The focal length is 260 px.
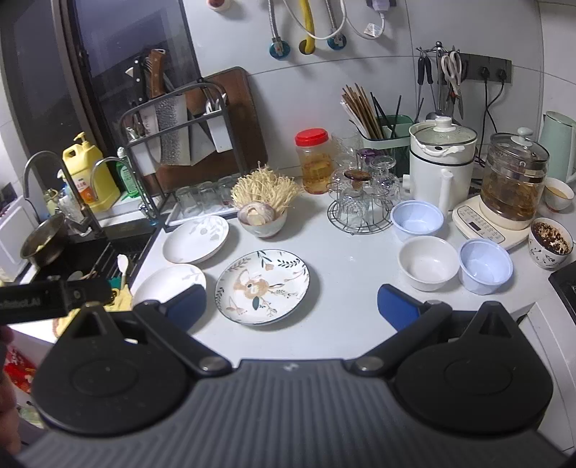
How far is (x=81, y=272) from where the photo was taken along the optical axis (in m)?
0.929

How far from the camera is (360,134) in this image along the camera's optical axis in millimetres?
684

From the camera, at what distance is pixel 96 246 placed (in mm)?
839

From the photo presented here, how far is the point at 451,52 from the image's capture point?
501 millimetres

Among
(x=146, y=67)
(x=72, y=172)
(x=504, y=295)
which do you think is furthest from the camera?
(x=72, y=172)

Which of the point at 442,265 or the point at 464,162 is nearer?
the point at 442,265

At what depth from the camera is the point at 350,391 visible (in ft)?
0.151

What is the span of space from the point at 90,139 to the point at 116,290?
643 millimetres

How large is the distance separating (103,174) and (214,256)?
0.684 m

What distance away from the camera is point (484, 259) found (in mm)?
436

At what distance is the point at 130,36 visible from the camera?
654 millimetres

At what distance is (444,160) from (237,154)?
0.491m

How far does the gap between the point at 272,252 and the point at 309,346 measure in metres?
0.221

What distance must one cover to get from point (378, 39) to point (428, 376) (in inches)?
31.63

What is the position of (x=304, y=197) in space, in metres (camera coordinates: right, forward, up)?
(0.037, 0.766, 0.069)

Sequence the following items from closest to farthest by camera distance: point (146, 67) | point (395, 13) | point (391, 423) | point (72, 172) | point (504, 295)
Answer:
point (391, 423), point (504, 295), point (146, 67), point (395, 13), point (72, 172)

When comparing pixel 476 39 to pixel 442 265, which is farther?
pixel 476 39

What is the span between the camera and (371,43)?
60.4 centimetres

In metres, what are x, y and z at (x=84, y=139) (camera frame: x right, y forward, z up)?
(-0.815, 0.780, 0.323)

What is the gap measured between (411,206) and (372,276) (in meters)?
0.210

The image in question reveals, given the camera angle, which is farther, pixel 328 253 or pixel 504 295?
pixel 328 253

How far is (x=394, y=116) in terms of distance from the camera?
71.6 cm

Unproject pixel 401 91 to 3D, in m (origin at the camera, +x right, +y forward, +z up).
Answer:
(0.330, 0.684, 0.389)
